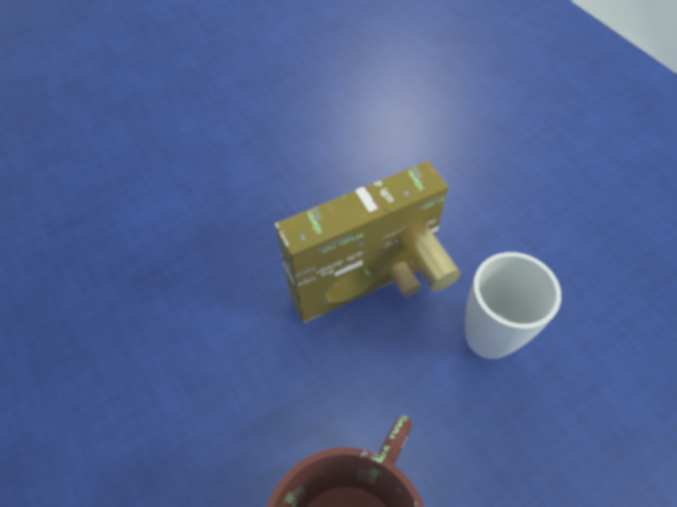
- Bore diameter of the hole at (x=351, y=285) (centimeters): 4.4
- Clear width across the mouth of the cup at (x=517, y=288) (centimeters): 5.1
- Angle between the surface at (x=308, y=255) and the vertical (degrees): 1
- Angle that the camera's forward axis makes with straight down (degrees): 31
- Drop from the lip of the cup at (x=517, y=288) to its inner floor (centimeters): 7.5
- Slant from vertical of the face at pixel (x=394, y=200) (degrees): 90
